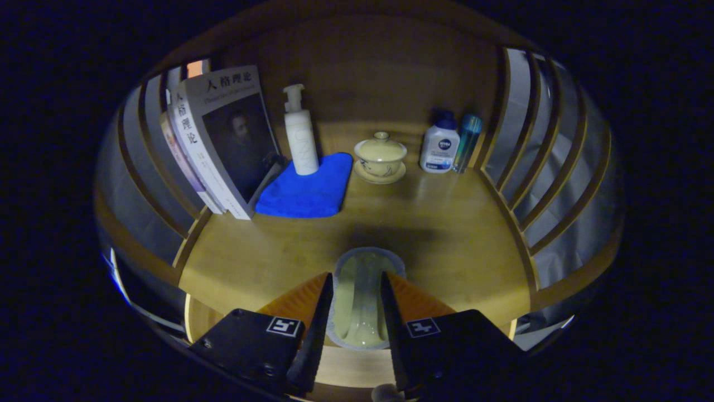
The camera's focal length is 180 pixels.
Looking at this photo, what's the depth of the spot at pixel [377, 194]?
11.1 in.
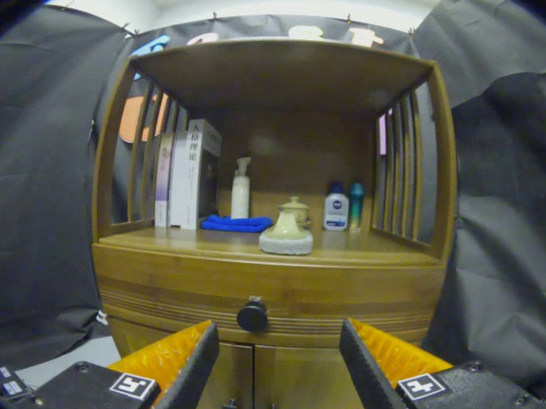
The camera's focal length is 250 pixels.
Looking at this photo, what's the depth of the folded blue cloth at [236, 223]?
20.4 in.
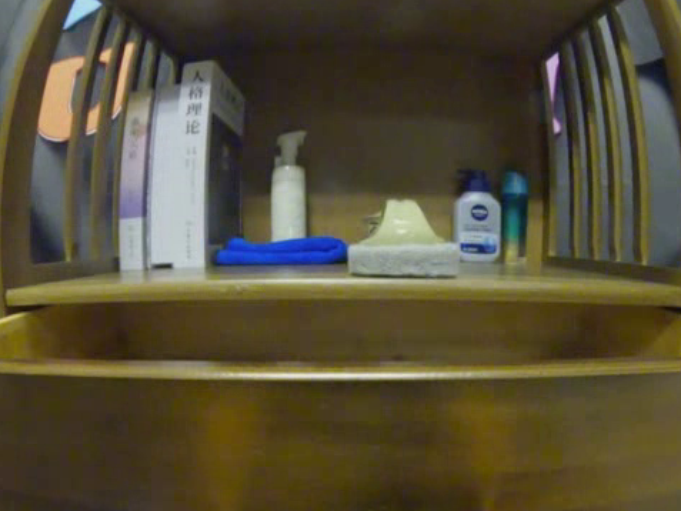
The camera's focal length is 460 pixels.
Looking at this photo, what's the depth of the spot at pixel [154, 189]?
18.6 in.
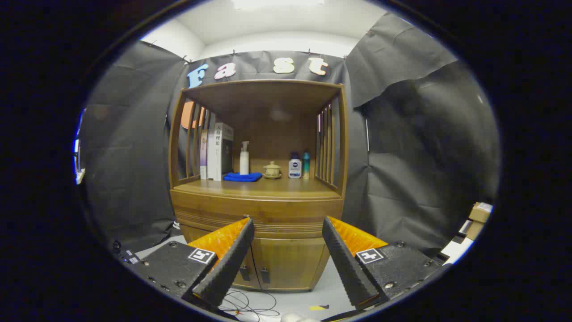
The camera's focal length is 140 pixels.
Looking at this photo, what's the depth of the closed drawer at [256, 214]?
14.3 in.
